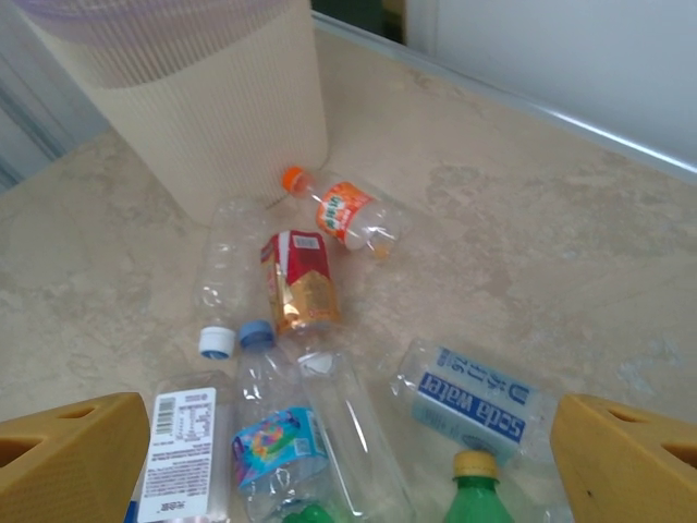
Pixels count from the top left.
Input: Sliding the yellow cap seen at (468, 462) straight sideways out of the frame, which way is the longer trip, left or right?
Output: Left
Input: Want the white cap seen at (216, 343) farther from the image centre? Push it from which side, left or right?
Output: Right
Input: The yellow cap seen at (468, 462) would fall on which page of a book spread, right or left, if the image is printed as-is?
Output: Right
